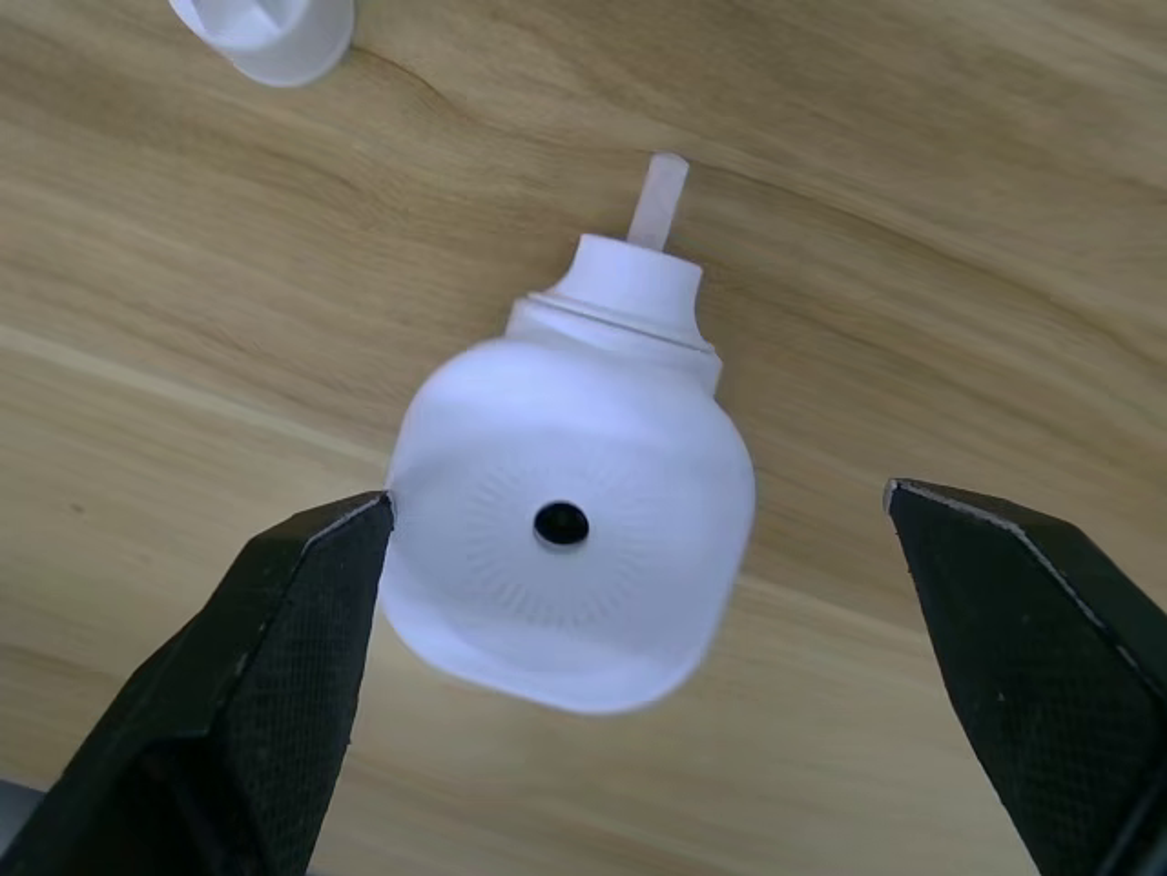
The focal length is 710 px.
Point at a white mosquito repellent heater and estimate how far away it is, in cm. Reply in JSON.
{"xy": [573, 537], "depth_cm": 10.1}
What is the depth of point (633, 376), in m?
0.100
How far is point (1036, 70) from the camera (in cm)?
12.2
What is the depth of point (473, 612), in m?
0.099
